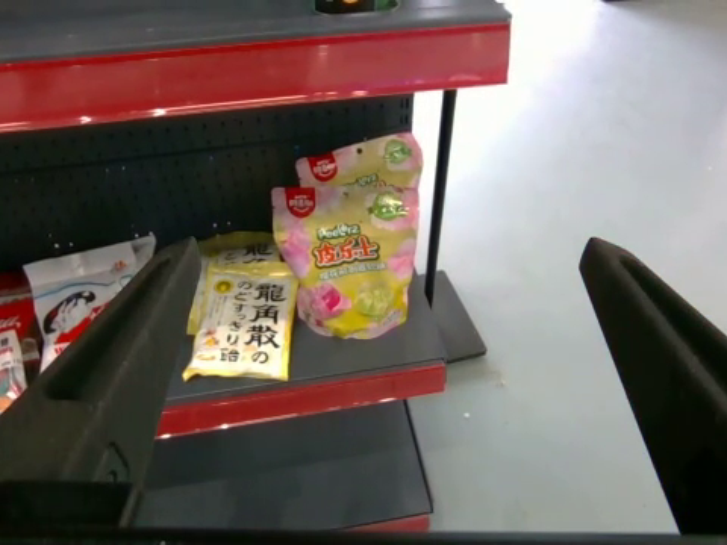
**What's the camera's distance to point <171, 232>? [millimetres]**
779mm

**Estimate depth: point <645, 504>. [millimetres]**
984mm

**Okay, point <639, 62> versus point <82, 264>: which one's closer to the camera?**
point <82, 264>

**please estimate depth for point <259, 103>
[millimetres]**
330mm

**How far is point <43, 102> from point <639, 62>? [millimetres]**
2489mm

**Which has the larger distance to the camera, point <556, 315> or point <43, 102>?**
point <556, 315>

**Distance of point <171, 232> relative to point <556, 315>? [millimetres]**
970mm

